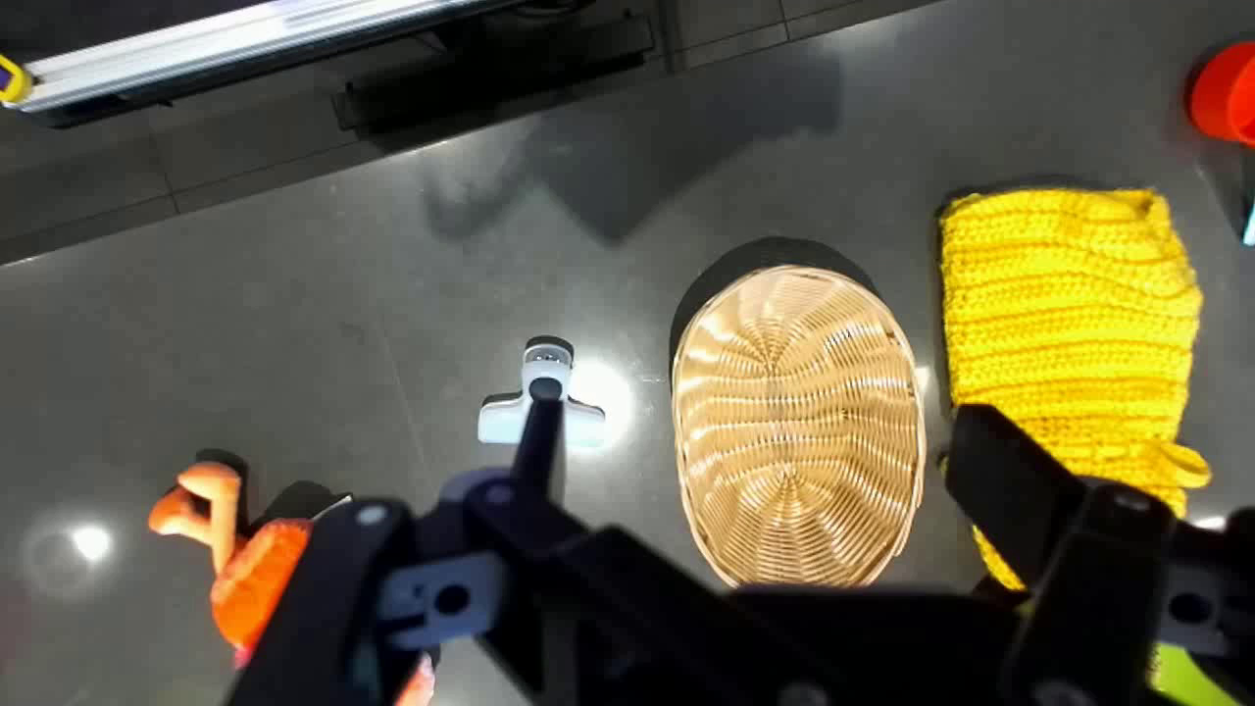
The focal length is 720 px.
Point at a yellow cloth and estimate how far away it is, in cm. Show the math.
Position in the image: (1074, 297)
Opposite edges: (949, 359), (1191, 349)
Span in the image = √((1191 − 949)² + (359 − 349)²) = 242 px
True span ≈ 16.2 cm
Depth = focal length × true span ÷ span in the image = 720 × 16.2 ÷ 242 = 48.2 cm
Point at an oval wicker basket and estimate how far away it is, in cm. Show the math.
Position in the image: (795, 395)
Opposite edges: (676, 430), (923, 421)
Span in the image = √((923 − 676)² + (430 − 421)²) = 247 px
True span ≈ 15.8 cm
Depth = focal length × true span ÷ span in the image = 720 × 15.8 ÷ 247 = 46.1 cm
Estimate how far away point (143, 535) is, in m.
0.514
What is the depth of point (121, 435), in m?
0.502
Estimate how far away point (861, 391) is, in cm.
49.3
